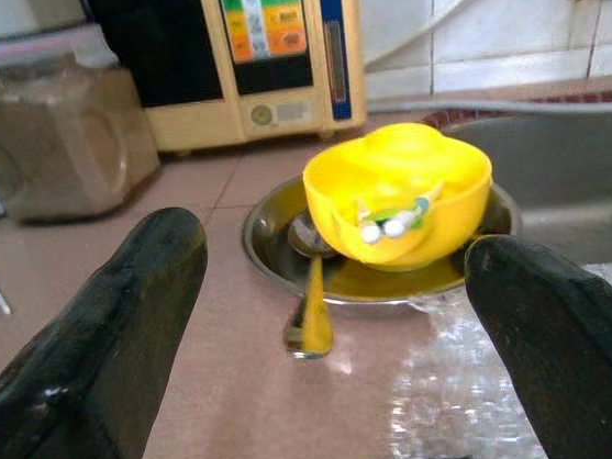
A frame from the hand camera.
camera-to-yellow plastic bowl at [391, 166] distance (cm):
31
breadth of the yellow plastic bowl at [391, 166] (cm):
10
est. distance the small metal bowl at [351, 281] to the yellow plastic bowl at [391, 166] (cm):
10
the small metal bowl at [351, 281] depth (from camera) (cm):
26
